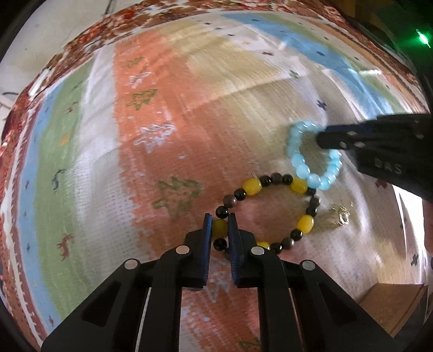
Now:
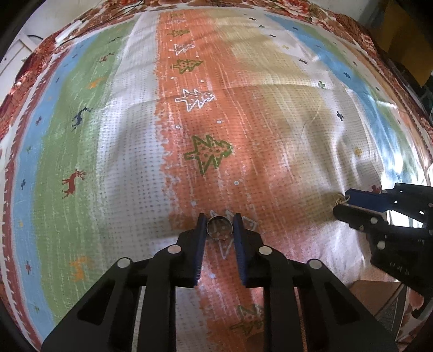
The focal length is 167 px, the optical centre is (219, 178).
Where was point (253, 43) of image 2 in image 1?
[209, 50]
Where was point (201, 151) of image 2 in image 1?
[169, 197]
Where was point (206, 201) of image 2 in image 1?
hidden
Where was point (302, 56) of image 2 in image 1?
[266, 47]
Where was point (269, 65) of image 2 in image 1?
[230, 70]
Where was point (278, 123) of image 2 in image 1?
[248, 138]
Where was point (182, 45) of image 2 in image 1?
[138, 74]
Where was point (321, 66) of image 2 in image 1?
[290, 52]
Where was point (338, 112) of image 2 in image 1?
[319, 101]
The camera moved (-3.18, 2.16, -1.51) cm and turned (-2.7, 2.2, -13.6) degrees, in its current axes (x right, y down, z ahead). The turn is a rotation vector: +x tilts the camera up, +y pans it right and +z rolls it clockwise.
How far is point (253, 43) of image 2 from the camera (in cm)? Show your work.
In image 1: (209, 50)
Lens distortion: too large to triangulate
Depth by eye ≈ 21.5 cm
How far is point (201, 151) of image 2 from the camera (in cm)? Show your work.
In image 1: (169, 197)
Lens distortion: small
Without the rotation = (169, 197) rotated by (2.7, -2.2, 13.6) degrees = (160, 176)
Shift in x = 160 - 201 = -41 px
Pixels from centre = 160 - 219 = -59 px
Depth = (focal length × move right - pixels from centre × move ahead) / shift = (167 × (-3.18) - (-59) × (-1.51)) / (-41) = (-531.06 - 89.09) / (-41) = -620.15 / (-41) = 15.1 cm
